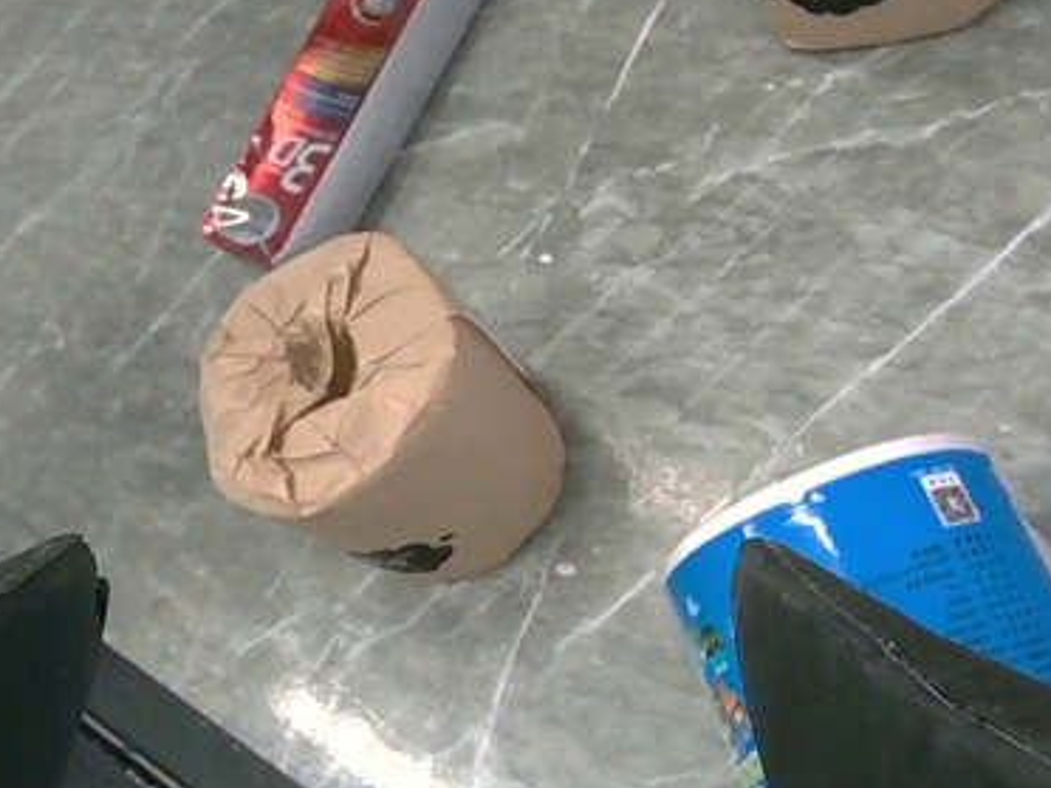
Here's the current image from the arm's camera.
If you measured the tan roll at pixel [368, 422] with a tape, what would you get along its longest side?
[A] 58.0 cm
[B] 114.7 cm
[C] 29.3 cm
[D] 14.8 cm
[D]
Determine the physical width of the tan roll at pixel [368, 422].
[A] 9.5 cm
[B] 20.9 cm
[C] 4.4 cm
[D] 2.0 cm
[A]
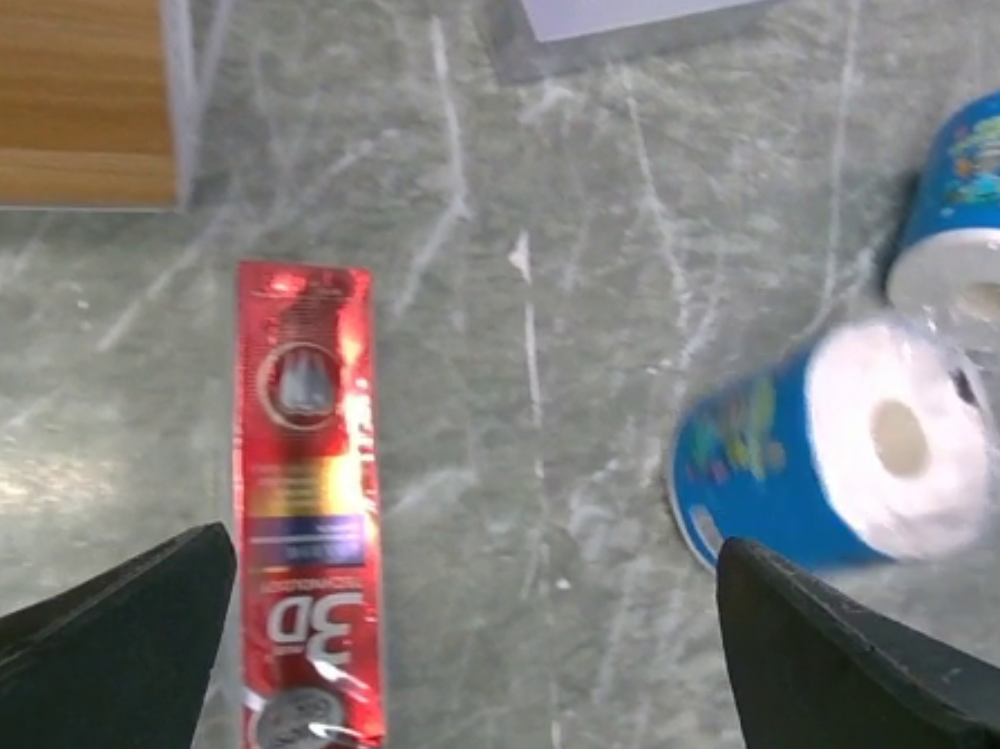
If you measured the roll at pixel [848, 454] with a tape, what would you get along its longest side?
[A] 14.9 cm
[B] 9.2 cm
[A]
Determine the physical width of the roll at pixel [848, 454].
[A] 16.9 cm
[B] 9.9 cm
[B]
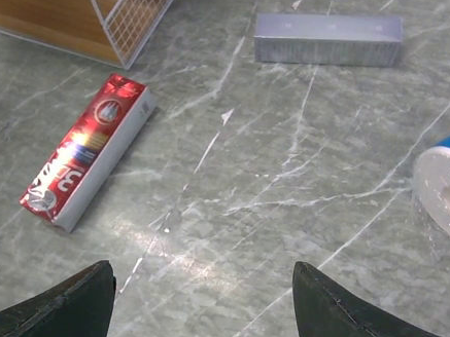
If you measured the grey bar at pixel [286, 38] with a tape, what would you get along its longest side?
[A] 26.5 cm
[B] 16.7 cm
[B]
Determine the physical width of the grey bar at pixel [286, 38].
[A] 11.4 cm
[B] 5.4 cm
[B]
